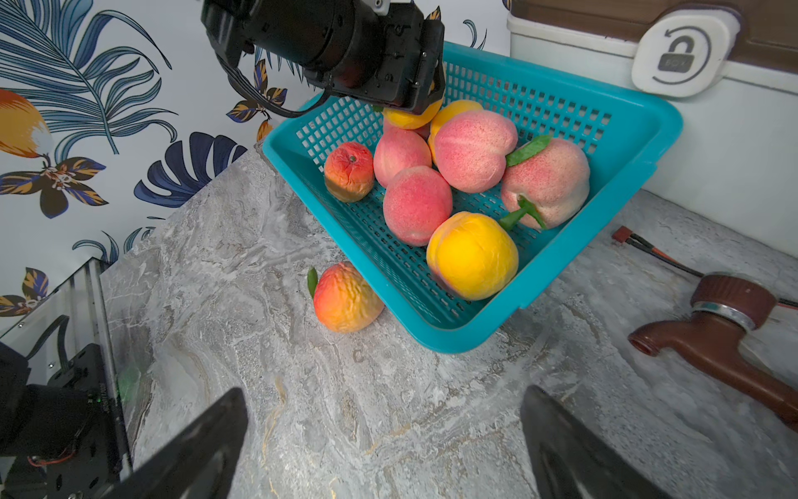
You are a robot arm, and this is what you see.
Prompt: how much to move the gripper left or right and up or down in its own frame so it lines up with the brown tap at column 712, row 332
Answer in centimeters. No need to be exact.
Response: Shift 24 centimeters right and 6 centimeters down.

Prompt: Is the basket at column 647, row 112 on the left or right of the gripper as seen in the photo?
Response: That's right.

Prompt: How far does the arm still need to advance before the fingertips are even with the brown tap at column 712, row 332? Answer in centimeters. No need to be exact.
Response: 9 centimeters or so.

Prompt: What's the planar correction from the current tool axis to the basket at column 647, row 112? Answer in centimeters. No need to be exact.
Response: Move 20 centimeters right and 8 centimeters up.

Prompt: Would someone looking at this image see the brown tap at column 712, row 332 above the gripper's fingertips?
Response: Yes.

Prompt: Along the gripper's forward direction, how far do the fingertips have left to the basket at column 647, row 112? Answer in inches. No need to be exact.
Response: About 7 inches, forward only.

